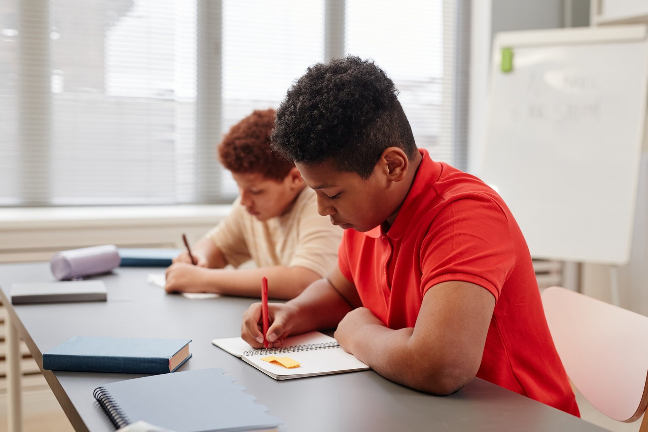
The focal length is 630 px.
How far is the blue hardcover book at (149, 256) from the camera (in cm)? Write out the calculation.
Edges: (118, 251), (180, 252)
Real size ≈ 20.0 cm
Size in pixels = √((180 − 118)² + (252 − 251)²) = 62 px
Depth = focal length × real size ÷ size in pixels = 630 × 20.0 ÷ 62 = 203.2 cm
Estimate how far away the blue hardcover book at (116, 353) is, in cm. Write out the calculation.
Edges: (44, 352), (189, 357)
Real size ≈ 22.2 cm
Size in pixels = √((189 − 44)² + (357 − 352)²) = 145 px
Depth = focal length × real size ÷ size in pixels = 630 × 22.2 ÷ 145 = 96.5 cm
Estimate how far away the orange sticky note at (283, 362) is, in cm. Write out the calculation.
Edges: (267, 356), (299, 366)
Real size ≈ 5.3 cm
Size in pixels = √((299 − 267)² + (366 − 356)²) = 34 px
Depth = focal length × real size ÷ size in pixels = 630 × 5.3 ÷ 34 = 98.2 cm
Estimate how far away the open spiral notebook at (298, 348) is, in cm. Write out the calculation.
Edges: (212, 340), (368, 368)
Real size ≈ 26.4 cm
Size in pixels = √((368 − 212)² + (368 − 340)²) = 158 px
Depth = focal length × real size ÷ size in pixels = 630 × 26.4 ÷ 158 = 105.3 cm
